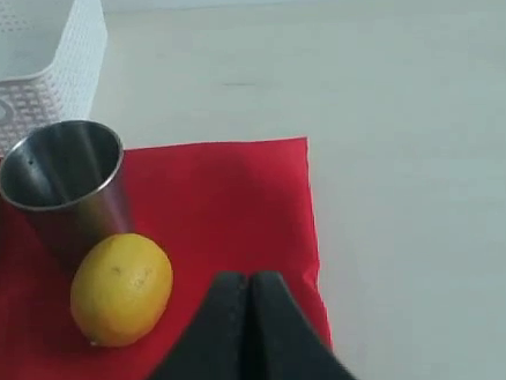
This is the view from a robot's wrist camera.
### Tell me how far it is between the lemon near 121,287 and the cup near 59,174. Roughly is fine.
About 5 inches

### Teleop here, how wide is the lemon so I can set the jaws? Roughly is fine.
About 2 inches

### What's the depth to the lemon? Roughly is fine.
About 13 inches

